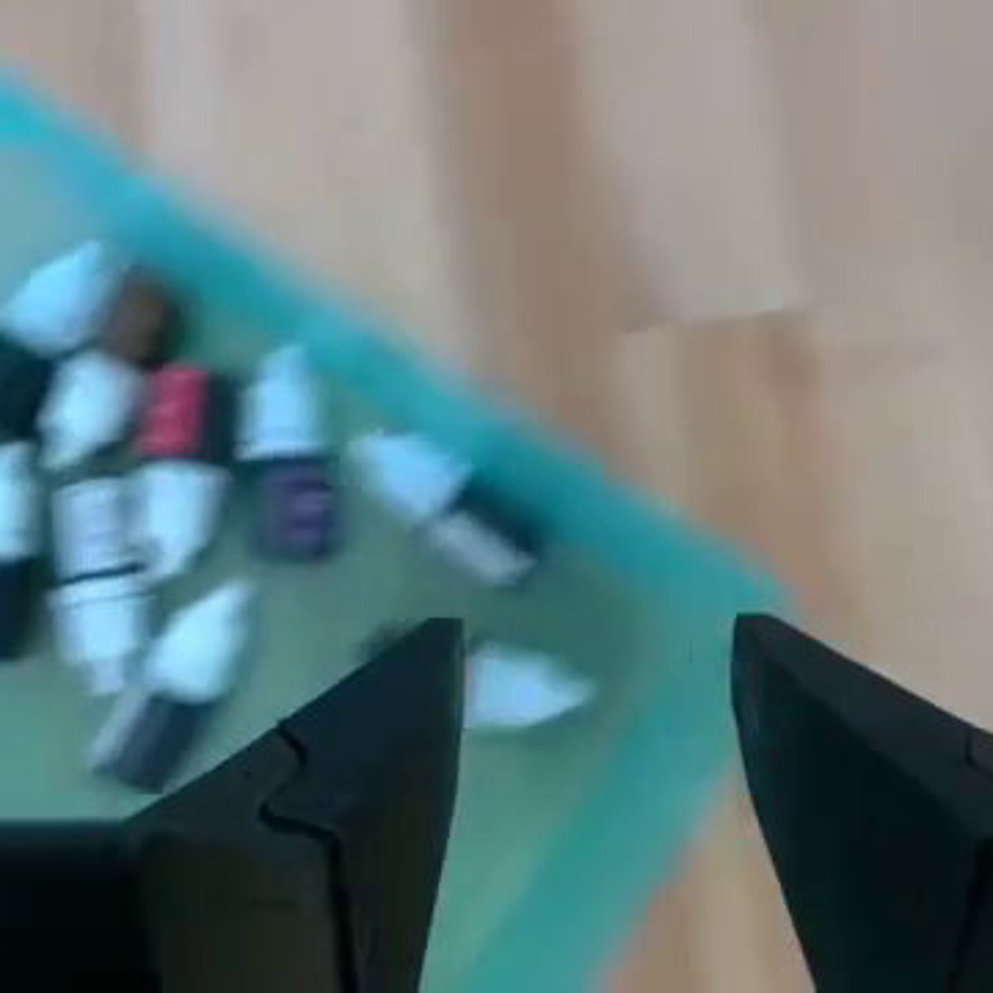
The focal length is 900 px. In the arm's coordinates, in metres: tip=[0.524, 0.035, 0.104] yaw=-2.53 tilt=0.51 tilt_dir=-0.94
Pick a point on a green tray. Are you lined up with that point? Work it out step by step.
Green tray: at (660, 740)
Spot straight below the gripper: (571, 656)
Offset right in the picture: about 0.021 m
Offset up in the picture: about -0.019 m
Picture right, in the arm's axes = (cos(yaw), sin(yaw)) = (cos(-2.53), sin(-2.53)) = (-0.819, -0.574)
Picture up, in the arm's axes = (-sin(yaw), cos(yaw)) = (0.574, -0.819)
Move = offset right * picture right + offset up * picture up = 0.021 * (-0.819, -0.574) + (-0.019) * (0.574, -0.819) = (-0.028, 0.004) m
Goal = tip + move = (0.524, 0.035) + (-0.028, 0.004) = (0.496, 0.039) m
Distance to move = sqrt((-0.028)^2 + 0.004^2) = 0.028 m
Lined up (within 0.02 m)? 0.028 >= 0.02, so no
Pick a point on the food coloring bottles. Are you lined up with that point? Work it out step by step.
Food coloring bottles: at (103, 525)
Spot straight below the gripper: (571, 656)
Offset right in the picture: about -0.103 m
Offset up in the picture: about 0.028 m
Picture right, in the arm's axes = (cos(yaw), sin(yaw)) = (cos(-2.53), sin(-2.53)) = (-0.819, -0.574)
Picture up, in the arm's axes = (-sin(yaw), cos(yaw)) = (0.574, -0.819)
Move = offset right * picture right + offset up * picture up = -0.103 * (-0.819, -0.574) + 0.028 * (0.574, -0.819) = (0.100, 0.036) m
Goal = tip + move = (0.524, 0.035) + (0.100, 0.036) = (0.624, 0.071) m
Distance to move = sqrt(0.100^2 + 0.036^2) = 0.106 m
Lined up (within 0.02 m)? 0.106 >= 0.02, so no
